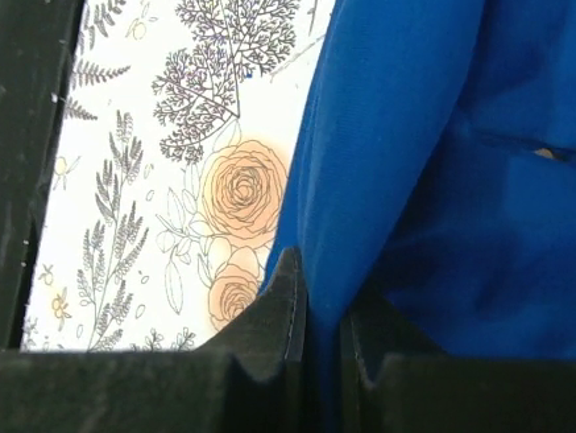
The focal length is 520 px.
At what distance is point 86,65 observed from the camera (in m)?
0.242

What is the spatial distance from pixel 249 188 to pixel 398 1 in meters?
0.099

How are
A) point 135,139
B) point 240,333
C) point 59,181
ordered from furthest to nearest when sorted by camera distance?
point 59,181 → point 135,139 → point 240,333

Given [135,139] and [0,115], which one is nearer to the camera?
[135,139]

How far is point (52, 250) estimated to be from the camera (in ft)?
0.816

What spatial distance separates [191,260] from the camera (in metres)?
0.207

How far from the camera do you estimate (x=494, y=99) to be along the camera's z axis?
14.1 centimetres

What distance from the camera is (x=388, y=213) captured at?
11.0cm

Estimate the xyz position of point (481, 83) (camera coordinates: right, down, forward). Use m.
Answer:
(0.055, -0.038, 0.143)

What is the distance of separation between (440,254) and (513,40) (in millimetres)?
63

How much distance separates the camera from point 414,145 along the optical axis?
0.112 meters

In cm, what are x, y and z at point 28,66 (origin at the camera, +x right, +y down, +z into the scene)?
(-12.8, -7.4, 26.3)

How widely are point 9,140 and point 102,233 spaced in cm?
8.1

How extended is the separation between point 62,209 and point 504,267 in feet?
0.646

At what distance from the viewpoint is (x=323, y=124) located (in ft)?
0.373

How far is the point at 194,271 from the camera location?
0.206 metres

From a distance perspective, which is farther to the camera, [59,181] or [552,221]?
[59,181]

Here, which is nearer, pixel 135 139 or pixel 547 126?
pixel 547 126

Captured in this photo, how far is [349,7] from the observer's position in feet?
0.386

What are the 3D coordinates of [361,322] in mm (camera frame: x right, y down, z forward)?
(13, 19, 91)

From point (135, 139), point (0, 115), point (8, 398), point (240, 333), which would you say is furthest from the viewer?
point (0, 115)

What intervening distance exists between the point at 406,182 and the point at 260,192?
0.088 metres
